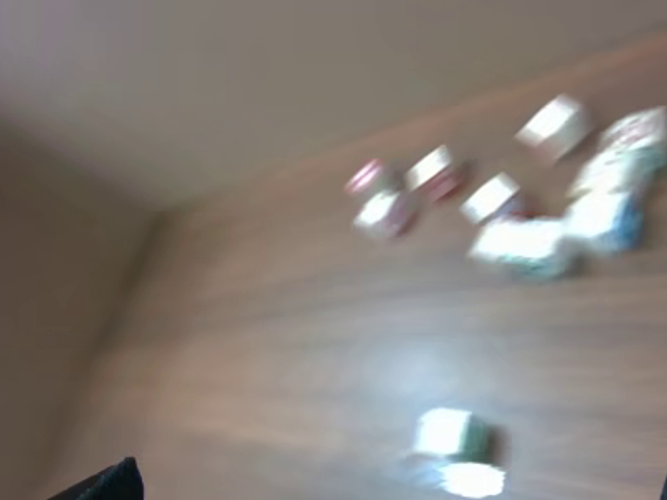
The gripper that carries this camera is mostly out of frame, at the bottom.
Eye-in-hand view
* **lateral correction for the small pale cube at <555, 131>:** Right 12.1 centimetres
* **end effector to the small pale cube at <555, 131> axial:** 37.2 centimetres
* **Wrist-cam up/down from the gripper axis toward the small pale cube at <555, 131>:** Up
